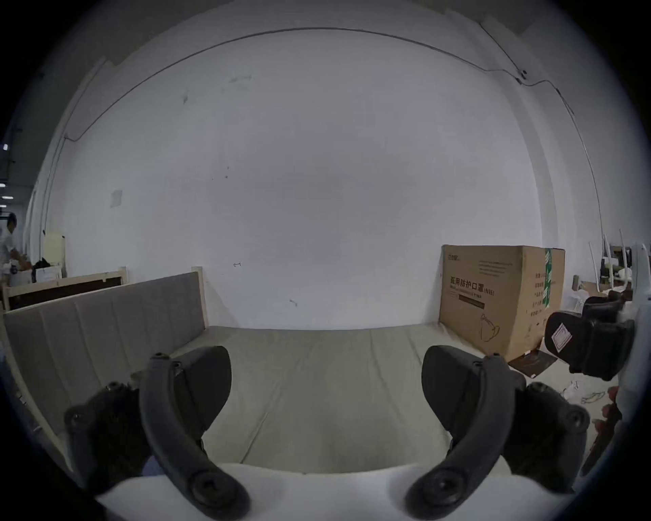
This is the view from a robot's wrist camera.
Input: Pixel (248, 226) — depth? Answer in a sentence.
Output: Pixel (248, 226) is at a depth of 103.8 cm.
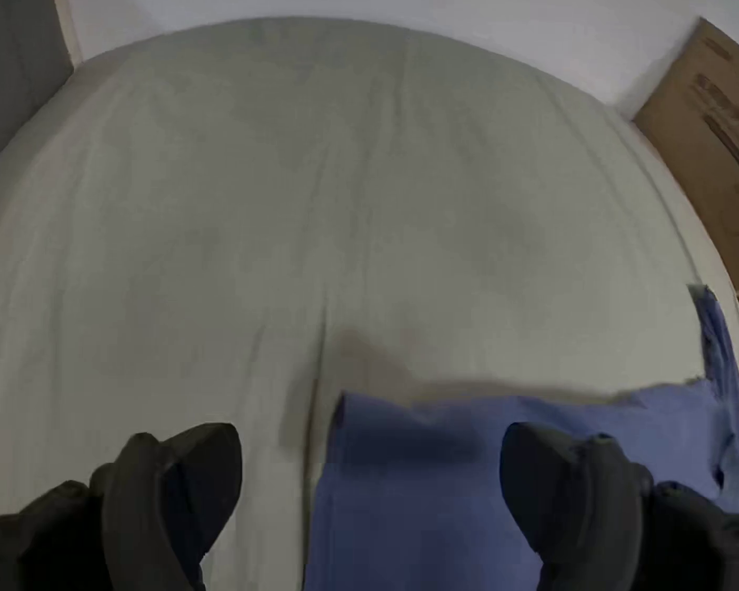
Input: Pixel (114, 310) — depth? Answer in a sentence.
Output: Pixel (114, 310) is at a depth of 13.3 cm.
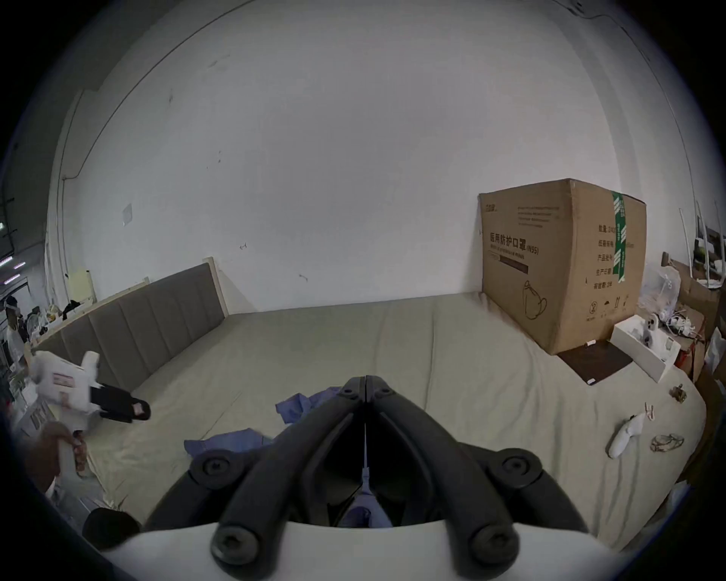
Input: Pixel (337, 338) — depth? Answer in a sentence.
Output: Pixel (337, 338) is at a depth of 76.3 cm.
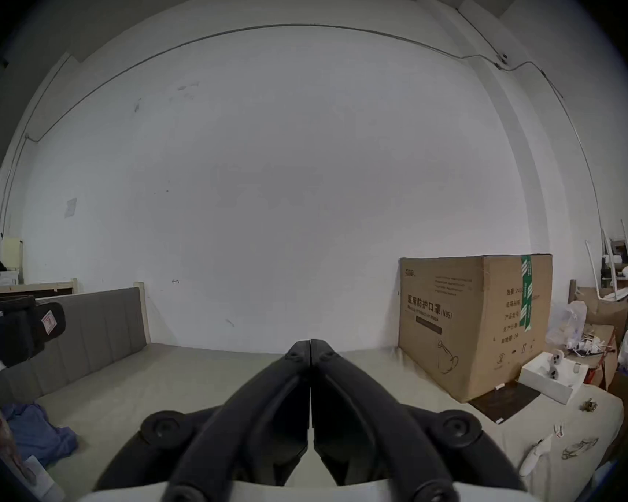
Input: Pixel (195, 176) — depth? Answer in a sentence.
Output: Pixel (195, 176) is at a depth of 103.5 cm.
